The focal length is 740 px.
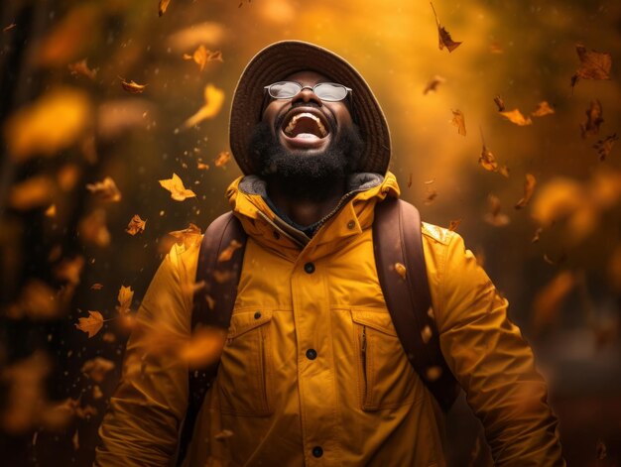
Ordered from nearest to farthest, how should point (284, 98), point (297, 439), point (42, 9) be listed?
point (297, 439) < point (284, 98) < point (42, 9)

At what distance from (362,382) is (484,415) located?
513 mm

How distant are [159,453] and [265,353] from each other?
632 millimetres

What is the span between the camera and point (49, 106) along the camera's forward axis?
4.65 metres

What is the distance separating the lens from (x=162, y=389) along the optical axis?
312 cm

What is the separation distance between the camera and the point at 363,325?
9.84 feet

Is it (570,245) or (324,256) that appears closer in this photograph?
(324,256)

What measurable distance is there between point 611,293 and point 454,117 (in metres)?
1.62

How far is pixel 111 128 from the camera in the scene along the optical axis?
5074mm

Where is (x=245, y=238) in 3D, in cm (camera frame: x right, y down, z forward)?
(-29, 2, 326)

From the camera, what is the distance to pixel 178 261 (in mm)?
3244

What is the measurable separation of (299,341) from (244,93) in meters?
1.39

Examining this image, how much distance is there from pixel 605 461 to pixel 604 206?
67.4 inches

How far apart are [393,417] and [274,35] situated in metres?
3.14

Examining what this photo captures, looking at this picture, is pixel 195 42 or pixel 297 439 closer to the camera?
pixel 297 439

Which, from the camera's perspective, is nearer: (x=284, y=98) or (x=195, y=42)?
(x=284, y=98)

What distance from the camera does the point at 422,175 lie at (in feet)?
16.9

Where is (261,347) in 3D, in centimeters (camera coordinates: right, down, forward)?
(-20, 47, 302)

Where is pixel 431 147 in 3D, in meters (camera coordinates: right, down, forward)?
(0.85, -0.61, 5.19)

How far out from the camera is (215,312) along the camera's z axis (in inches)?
122

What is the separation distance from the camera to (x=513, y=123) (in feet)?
17.0

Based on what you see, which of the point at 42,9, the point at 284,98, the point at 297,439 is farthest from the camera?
the point at 42,9

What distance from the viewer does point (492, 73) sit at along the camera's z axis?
5.15 m
